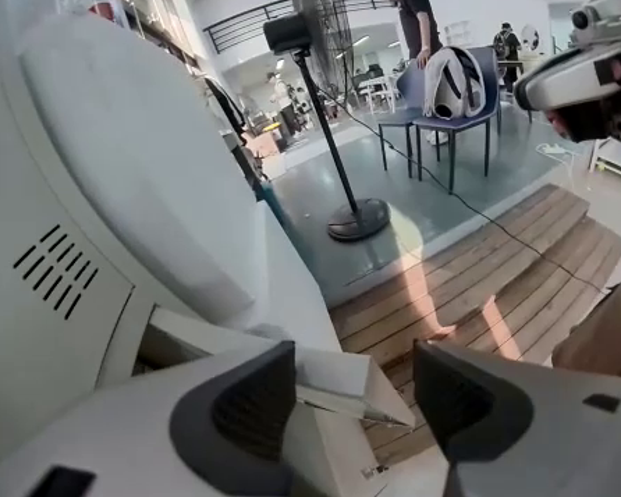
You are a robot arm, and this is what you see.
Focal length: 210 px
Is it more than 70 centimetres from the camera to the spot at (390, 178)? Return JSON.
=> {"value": true}
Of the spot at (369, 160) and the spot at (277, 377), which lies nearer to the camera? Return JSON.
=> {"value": "spot at (277, 377)"}
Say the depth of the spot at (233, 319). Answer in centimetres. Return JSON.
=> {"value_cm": 35.1}
